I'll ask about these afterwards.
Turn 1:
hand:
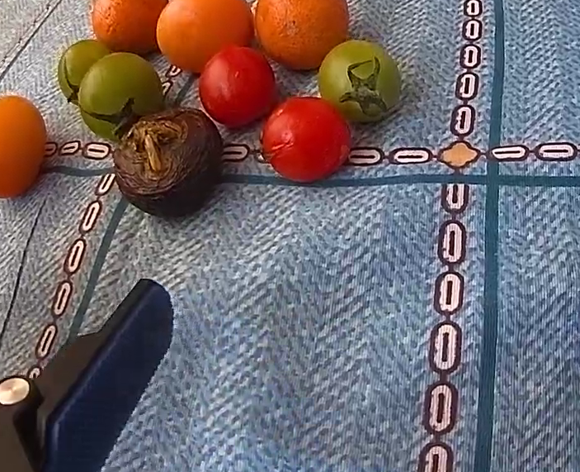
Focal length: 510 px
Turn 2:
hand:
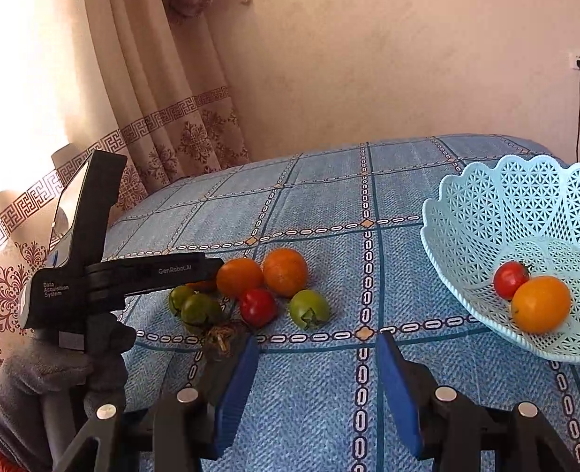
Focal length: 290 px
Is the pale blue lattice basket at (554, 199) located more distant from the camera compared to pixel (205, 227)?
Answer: No
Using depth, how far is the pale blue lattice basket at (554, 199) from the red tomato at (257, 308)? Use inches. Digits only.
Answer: 11.4
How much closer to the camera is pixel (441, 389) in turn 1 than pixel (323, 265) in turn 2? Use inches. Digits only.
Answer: 5.4
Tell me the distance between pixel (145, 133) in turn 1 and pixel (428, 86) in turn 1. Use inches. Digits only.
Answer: 4.1
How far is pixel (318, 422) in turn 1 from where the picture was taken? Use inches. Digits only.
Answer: 5.1
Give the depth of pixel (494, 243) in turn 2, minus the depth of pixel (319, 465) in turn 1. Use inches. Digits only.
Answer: 3.2
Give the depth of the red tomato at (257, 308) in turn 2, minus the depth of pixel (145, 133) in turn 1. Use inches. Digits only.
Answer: 2.0
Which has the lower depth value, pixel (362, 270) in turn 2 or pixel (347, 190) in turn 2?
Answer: pixel (362, 270) in turn 2
